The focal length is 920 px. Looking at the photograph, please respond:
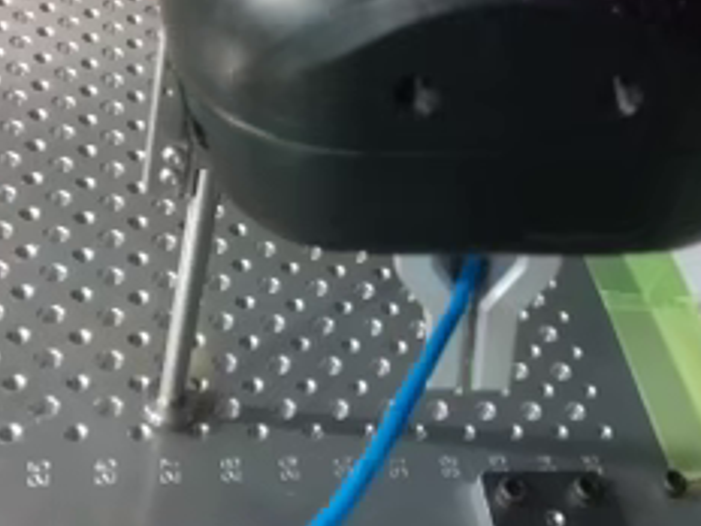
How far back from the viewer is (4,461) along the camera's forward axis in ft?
0.961

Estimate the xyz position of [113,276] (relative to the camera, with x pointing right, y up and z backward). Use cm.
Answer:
(-9.1, -0.5, -35.8)

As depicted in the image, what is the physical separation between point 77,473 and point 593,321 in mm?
226

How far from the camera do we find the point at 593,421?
14.27 inches

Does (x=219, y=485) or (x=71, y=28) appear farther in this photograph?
(x=71, y=28)

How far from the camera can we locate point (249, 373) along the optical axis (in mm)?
338

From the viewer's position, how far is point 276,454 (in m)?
0.318

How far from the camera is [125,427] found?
311mm

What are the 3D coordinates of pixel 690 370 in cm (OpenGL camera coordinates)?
(15.0, -4.7, -39.6)

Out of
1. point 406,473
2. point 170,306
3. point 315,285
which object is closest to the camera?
point 406,473

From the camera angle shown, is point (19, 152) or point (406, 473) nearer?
point (406, 473)

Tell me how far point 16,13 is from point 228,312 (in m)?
0.200

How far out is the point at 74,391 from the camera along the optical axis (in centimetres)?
31.6

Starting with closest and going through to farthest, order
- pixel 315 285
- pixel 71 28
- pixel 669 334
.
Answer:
pixel 315 285 < pixel 669 334 < pixel 71 28

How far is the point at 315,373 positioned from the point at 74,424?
3.46 inches

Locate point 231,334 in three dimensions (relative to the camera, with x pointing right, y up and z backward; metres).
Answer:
(-0.045, -0.027, -0.349)

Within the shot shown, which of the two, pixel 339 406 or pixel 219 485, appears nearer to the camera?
pixel 219 485

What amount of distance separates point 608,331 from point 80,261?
22.4cm

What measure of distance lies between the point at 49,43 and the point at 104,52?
0.079 feet

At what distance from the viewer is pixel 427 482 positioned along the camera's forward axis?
1.064 ft

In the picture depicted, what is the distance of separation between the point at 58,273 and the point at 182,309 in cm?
9.6

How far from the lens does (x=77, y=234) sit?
0.365 metres

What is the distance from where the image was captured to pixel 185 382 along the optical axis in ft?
1.009
